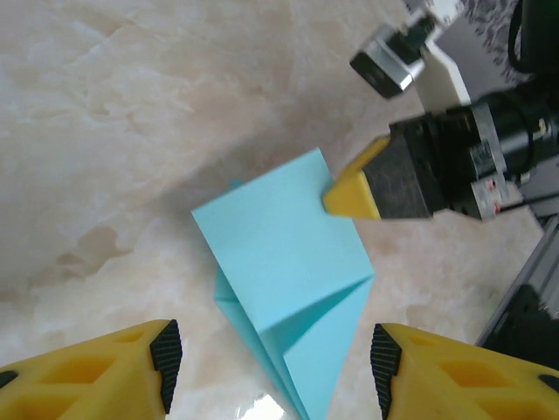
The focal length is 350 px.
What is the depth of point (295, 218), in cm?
24.3
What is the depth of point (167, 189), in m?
0.271
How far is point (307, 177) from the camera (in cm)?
24.3
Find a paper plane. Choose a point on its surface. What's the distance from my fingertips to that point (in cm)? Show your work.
Where the fingertips would meet: pixel (276, 338), depth ~ 9.4 cm
Paper plane: pixel (284, 258), depth ~ 24.2 cm
Ahead = object depth - fingertip depth = 24.2 - 9.4 = 14.8 cm
Right of the fingertips ~ 0.7 cm
Down from the fingertips ~ -0.2 cm
Distance = sqrt(ahead**2 + right**2 + down**2) = sqrt(14.8**2 + 0.7**2 + (-0.2)**2) = 14.8 cm
